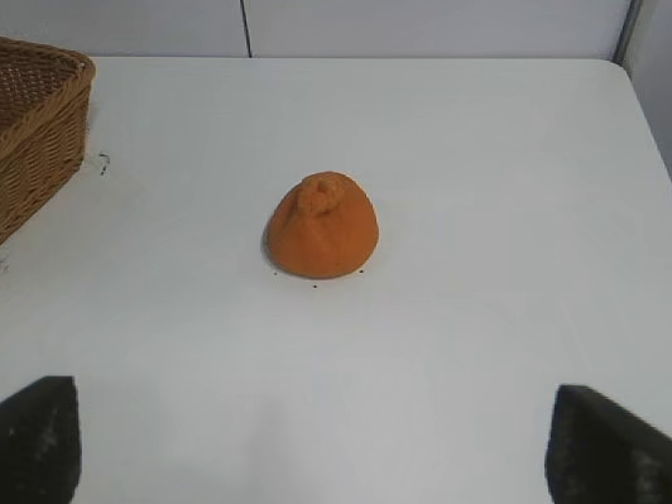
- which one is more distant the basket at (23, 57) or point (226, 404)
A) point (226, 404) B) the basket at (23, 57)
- B) the basket at (23, 57)
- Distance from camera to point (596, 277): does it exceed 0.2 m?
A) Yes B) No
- A) Yes
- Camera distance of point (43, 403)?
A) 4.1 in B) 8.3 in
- A) 4.1 in
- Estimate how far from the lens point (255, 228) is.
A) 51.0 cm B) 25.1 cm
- A) 51.0 cm
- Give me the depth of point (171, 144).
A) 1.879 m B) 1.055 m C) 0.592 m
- C) 0.592 m
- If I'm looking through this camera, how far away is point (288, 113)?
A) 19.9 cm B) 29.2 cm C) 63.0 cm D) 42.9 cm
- C) 63.0 cm
